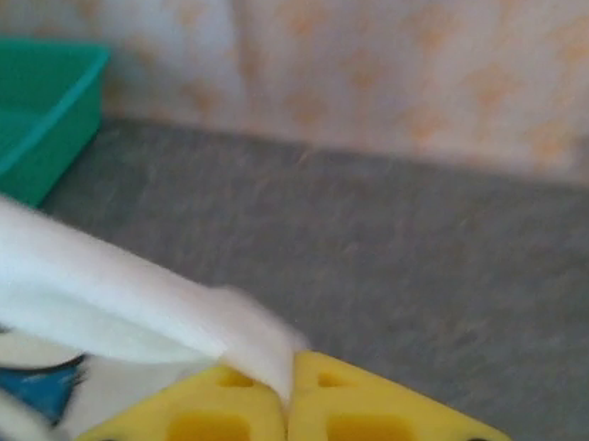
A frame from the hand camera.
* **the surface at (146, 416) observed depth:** 7.1 centimeters
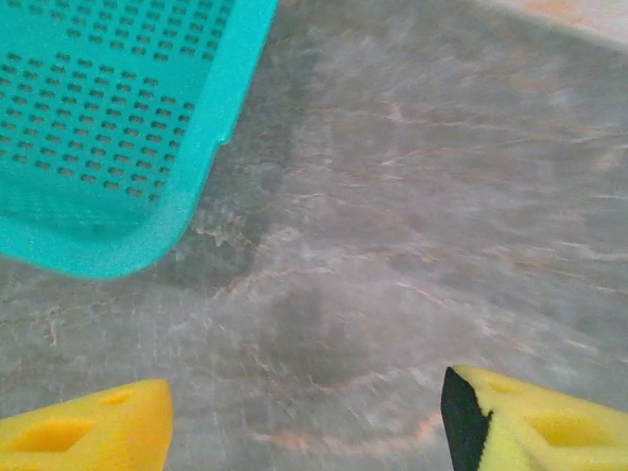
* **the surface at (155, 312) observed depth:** 24.2 centimeters
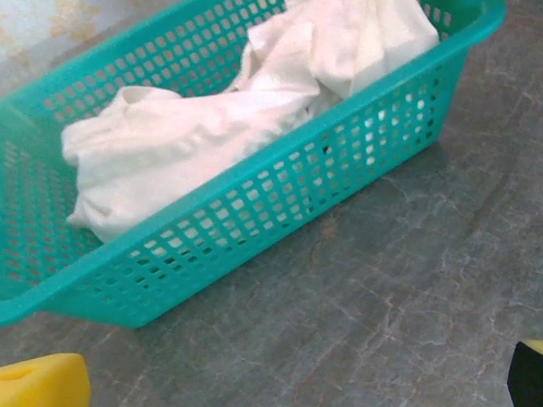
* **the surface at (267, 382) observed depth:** 25.8 centimeters
